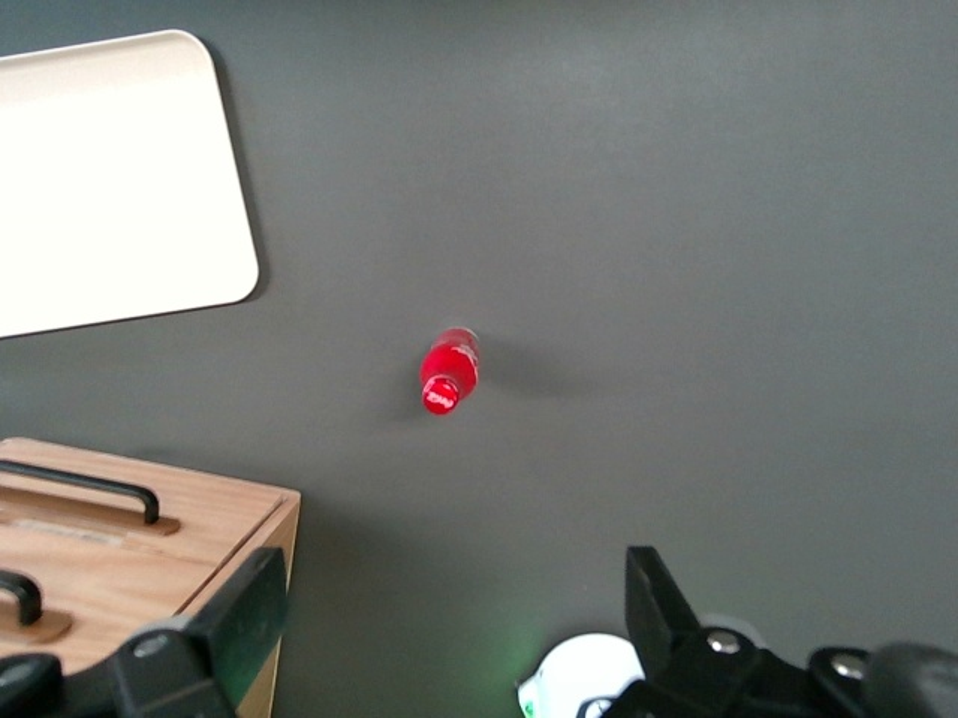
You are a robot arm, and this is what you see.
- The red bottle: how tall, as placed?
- 16.2 cm
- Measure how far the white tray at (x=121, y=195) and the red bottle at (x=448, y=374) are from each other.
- 40.3 cm
